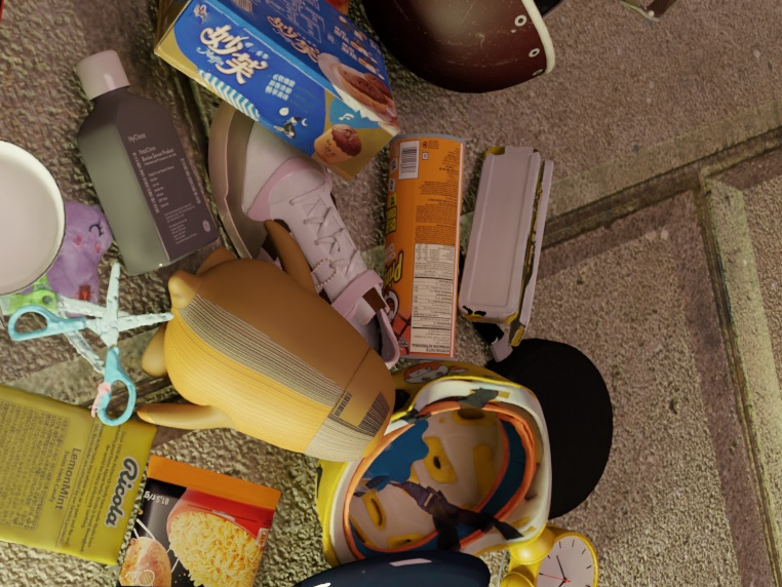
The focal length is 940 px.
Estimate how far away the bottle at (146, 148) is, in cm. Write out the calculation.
Endpoints: (92, 54), (174, 262)
Real size ~ 18.5 cm
Apparent size = sqrt((174 - 92)**2 + (262 - 54)**2) = 224 px
Distance = focal length * real size / apparent size = 940 * 18.5 / 224 = 77.6 cm
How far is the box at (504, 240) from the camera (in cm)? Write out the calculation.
Endpoints: (530, 148), (494, 359)
Real size ~ 22.4 cm
Apparent size = sqrt((530 - 494)**2 + (359 - 148)**2) = 214 px
Distance = focal length * real size / apparent size = 940 * 22.4 / 214 = 98.4 cm
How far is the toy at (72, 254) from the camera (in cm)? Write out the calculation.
Endpoints: (73, 201), (12, 312)
Real size ~ 10.3 cm
Apparent size = sqrt((73 - 12)**2 + (312 - 201)**2) = 127 px
Distance = focal length * real size / apparent size = 940 * 10.3 / 127 = 76.2 cm
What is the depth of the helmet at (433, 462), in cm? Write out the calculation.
Endpoints: (319, 465), (552, 465)
Real size ~ 22.2 cm
Apparent size = 552 - 319 = 233 px
Distance = focal length * real size / apparent size = 940 * 22.2 / 233 = 89.6 cm
